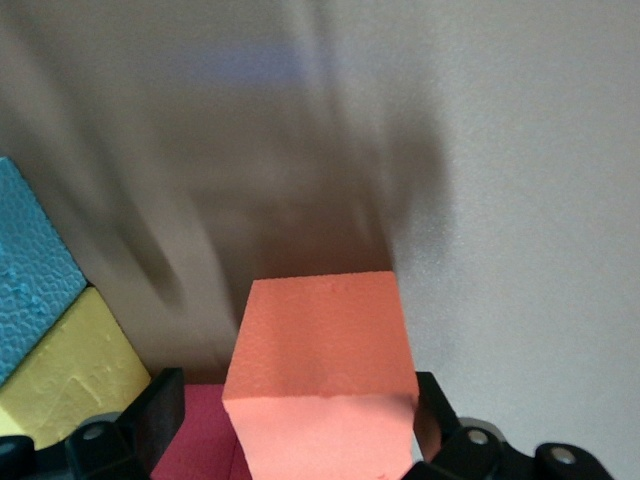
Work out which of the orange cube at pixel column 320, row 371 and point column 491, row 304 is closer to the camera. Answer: the orange cube at pixel column 320, row 371
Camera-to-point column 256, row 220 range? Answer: 14.6 cm
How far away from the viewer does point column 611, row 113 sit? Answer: 12.3 cm
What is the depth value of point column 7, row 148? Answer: 13.3 cm
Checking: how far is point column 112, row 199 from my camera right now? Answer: 14.3 cm
